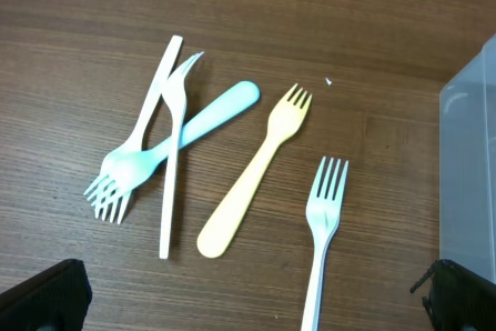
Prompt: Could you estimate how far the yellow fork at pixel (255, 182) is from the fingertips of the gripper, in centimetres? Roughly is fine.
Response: My estimate: 19 cm.

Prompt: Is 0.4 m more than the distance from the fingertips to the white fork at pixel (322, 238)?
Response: Yes

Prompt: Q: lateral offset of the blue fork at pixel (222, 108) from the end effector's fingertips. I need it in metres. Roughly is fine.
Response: Estimate: 0.03 m to the left.

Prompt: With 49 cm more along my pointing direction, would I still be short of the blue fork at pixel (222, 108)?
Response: No

